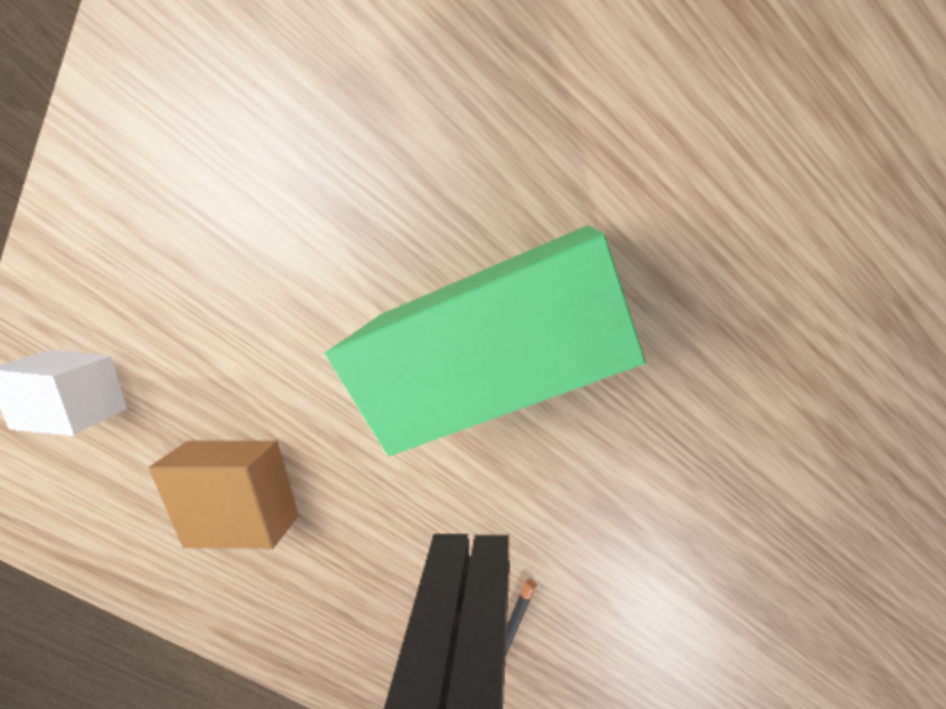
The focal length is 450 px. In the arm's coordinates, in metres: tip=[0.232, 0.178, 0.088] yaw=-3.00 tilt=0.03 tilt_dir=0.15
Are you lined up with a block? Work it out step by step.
Block: pixel (491, 342)
Where the gripper would land: (509, 366)
Offset right in the picture ≈ -0.008 m
Offset up in the picture ≈ 0.009 m
Picture right, in the arm's axes = (cos(yaw), sin(yaw)) = (cos(-3.00), sin(-3.00)) = (-0.990, -0.141)
Picture up, in the arm's axes = (-sin(yaw), cos(yaw)) = (0.141, -0.990)
Move = offset right · picture right + offset up · picture up = -0.008 · (-0.990, -0.141) + 0.009 · (0.141, -0.990) = (0.009, -0.008) m
New position = tip + move = (0.232, 0.178) + (0.009, -0.008) = (0.241, 0.170) m
Distance to move = √(0.009² + (-0.008)²) = 0.012 m
Lined up (within 0.02 m)? 0.012 < 0.02, so yes
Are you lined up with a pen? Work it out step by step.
Pen: pixel (519, 610)
Where the gripper would land: (509, 366)
Offset right in the picture ≈ 0.002 m
Offset up in the picture ≈ -0.215 m
Picture right, in the arm's axes = (cos(yaw), sin(yaw)) = (cos(-3.00), sin(-3.00)) = (-0.990, -0.141)
Picture up, in the arm's axes = (-sin(yaw), cos(yaw)) = (0.141, -0.990)
Move = offset right · picture right + offset up · picture up = 0.002 · (-0.990, -0.141) + (-0.215) · (0.141, -0.990) = (-0.032, 0.213) m
New position = tip + move = (0.232, 0.178) + (-0.032, 0.213) = (0.200, 0.391) m
Distance to move = √((-0.032)² + 0.213²) = 0.215 m
Lined up (within 0.02 m)? 0.215 ≥ 0.02, so no
